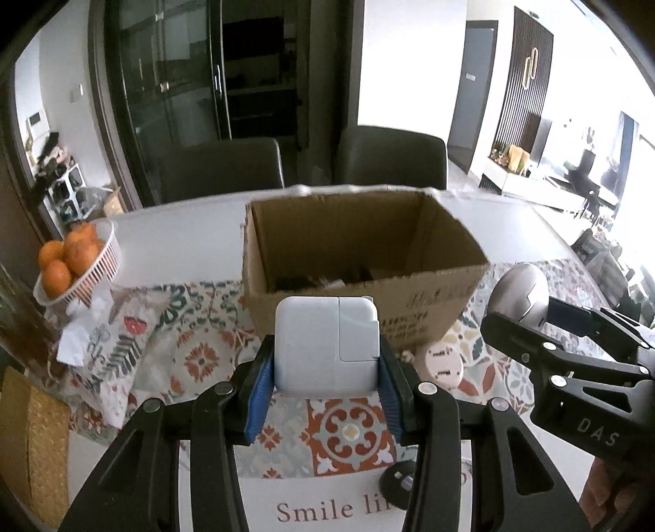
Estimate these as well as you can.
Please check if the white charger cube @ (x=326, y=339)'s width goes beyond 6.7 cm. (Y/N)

N

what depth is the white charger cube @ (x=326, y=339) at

10.1 cm

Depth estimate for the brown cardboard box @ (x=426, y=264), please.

34.4 cm

